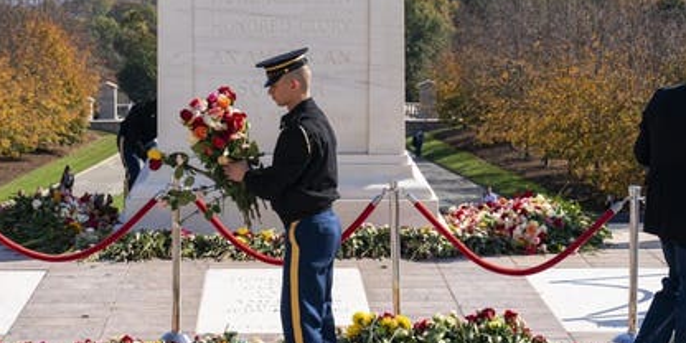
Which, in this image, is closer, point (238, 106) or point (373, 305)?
point (373, 305)

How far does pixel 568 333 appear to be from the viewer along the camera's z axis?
33.3 feet

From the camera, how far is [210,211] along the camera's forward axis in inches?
353

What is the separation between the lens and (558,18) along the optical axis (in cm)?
3756

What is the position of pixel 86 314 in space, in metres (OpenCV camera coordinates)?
(-1.61, 0.90, 10.62)

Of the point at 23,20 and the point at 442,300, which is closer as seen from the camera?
the point at 442,300

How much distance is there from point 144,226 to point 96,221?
384mm

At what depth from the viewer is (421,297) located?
1117cm

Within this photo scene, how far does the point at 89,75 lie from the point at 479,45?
924cm

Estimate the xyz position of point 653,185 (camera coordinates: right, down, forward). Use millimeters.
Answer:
(1528, 69, 8411)

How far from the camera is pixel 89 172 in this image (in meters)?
28.6

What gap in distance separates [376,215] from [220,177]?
4.89 m

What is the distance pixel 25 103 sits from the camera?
3101 cm

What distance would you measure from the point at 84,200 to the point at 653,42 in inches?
665

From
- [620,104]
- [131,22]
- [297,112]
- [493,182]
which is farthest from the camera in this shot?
[131,22]

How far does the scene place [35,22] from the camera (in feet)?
126

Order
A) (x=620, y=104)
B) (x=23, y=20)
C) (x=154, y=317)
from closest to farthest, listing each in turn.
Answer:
(x=154, y=317) → (x=620, y=104) → (x=23, y=20)

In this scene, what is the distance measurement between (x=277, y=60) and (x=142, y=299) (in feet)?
11.4

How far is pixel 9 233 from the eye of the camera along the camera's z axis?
44.1 ft

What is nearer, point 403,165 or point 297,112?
point 297,112

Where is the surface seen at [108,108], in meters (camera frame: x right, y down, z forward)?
(-6.21, -1.68, 44.66)

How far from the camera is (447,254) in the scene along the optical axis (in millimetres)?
12588

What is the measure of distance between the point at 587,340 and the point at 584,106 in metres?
12.2
